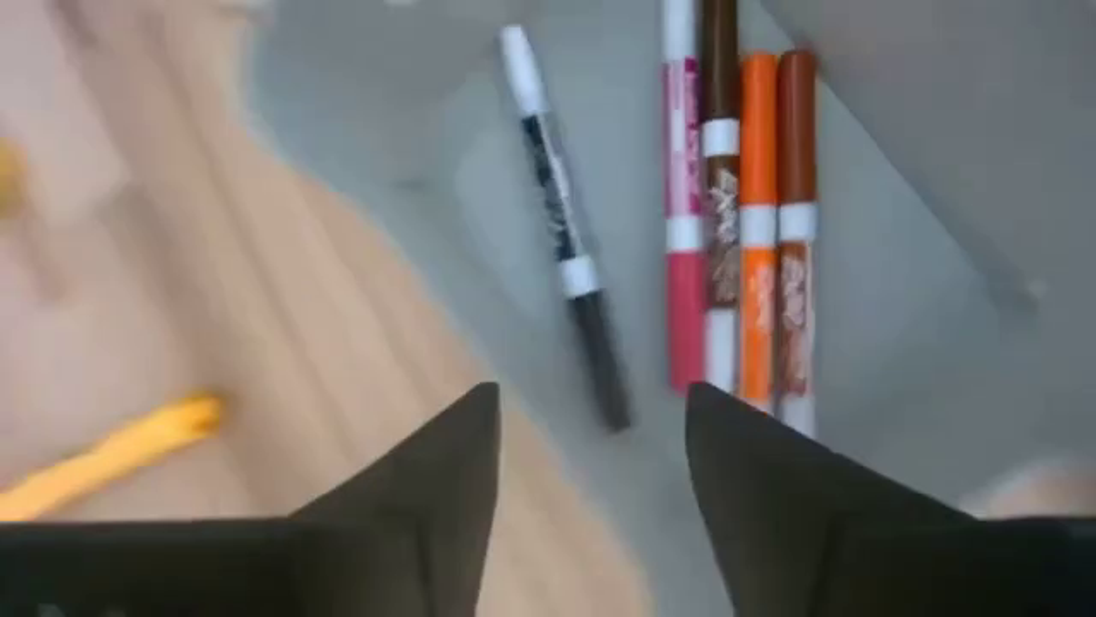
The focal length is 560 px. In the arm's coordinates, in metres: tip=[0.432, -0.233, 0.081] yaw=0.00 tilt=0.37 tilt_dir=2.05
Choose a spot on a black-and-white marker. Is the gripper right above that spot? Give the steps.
Black-and-white marker: pixel (560, 240)
Where the gripper would land: (615, 361)
Gap right in the image ≈ -0.018 m
Gap up in the image ≈ 0.039 m
Image right, in the arm's axes = (cos(yaw), sin(yaw)) = (cos(0.00), sin(0.00)) = (1.000, 0.000)
Image up, in the arm's axes = (-sin(yaw), cos(yaw)) = (0.000, 1.000)
Move = gap right × image right + gap up × image up = -0.018 × (1.000, 0.000) + 0.039 × (0.000, 1.000) = (-0.018, 0.039) m
New position = tip + move = (0.432, -0.233) + (-0.018, 0.039) = (0.414, -0.194) m
Length of the move = √((-0.018)² + 0.039²) = 0.043 m
Lined up (within 0.02 m)? 0.043 ≥ 0.02, so no
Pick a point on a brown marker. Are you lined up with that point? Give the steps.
Brown marker: pixel (720, 204)
Where the gripper would land: (615, 361)
Gap right in the image ≈ 0.032 m
Gap up in the image ≈ 0.049 m
Image right, in the arm's axes = (cos(yaw), sin(yaw)) = (cos(0.00), sin(0.00)) = (1.000, 0.000)
Image up, in the arm's axes = (-sin(yaw), cos(yaw)) = (0.000, 1.000)
Move = gap right × image right + gap up × image up = 0.032 × (1.000, 0.000) + 0.049 × (0.000, 1.000) = (0.032, 0.049) m
New position = tip + move = (0.432, -0.233) + (0.032, 0.049) = (0.464, -0.184) m
Length of the move = √(0.032² + 0.049²) = 0.059 m
Lined up (within 0.02 m)? 0.059 ≥ 0.02, so no
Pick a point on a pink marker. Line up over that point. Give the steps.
Pink marker: pixel (687, 223)
Where the gripper would land: (615, 361)
Gap right in the image ≈ 0.022 m
Gap up in the image ≈ 0.043 m
Image right, in the arm's axes = (cos(yaw), sin(yaw)) = (cos(0.00), sin(0.00)) = (1.000, 0.000)
Image up, in the arm's axes = (-sin(yaw), cos(yaw)) = (0.000, 1.000)
Move = gap right × image right + gap up × image up = 0.022 × (1.000, 0.000) + 0.043 × (0.000, 1.000) = (0.022, 0.043) m
New position = tip + move = (0.432, -0.233) + (0.022, 0.043) = (0.454, -0.190) m
Length of the move = √(0.022² + 0.043²) = 0.048 m
Lined up to begin with (within 0.02 m)? 0.048 ≥ 0.02, so no
